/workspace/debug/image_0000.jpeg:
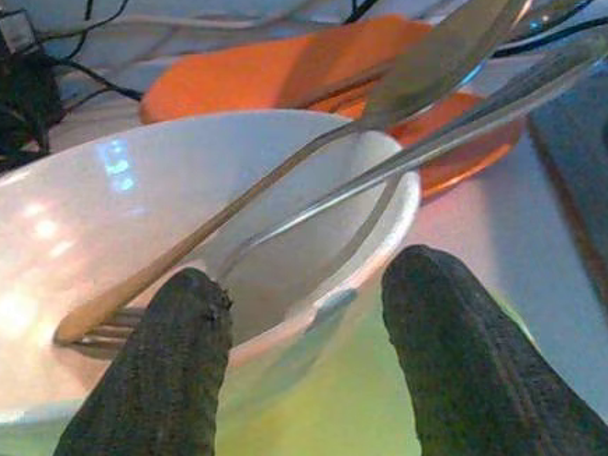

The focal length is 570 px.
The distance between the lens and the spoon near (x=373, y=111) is eighteen centimetres.
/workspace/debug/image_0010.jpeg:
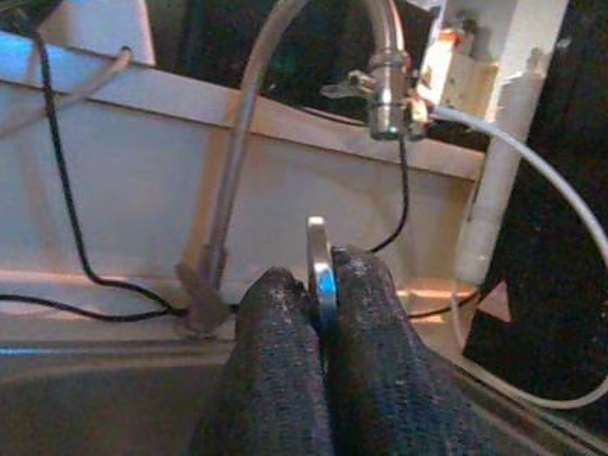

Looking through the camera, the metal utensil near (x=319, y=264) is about nine centimetres away.
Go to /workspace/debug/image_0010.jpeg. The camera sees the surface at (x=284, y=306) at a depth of eight centimetres.
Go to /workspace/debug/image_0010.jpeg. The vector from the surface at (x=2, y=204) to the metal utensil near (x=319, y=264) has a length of forty-three centimetres.
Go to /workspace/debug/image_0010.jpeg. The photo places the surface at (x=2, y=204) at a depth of forty-four centimetres.
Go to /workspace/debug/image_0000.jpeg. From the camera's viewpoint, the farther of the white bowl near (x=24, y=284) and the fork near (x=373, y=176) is the white bowl.
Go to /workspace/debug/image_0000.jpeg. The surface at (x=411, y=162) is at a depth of fifteen centimetres.
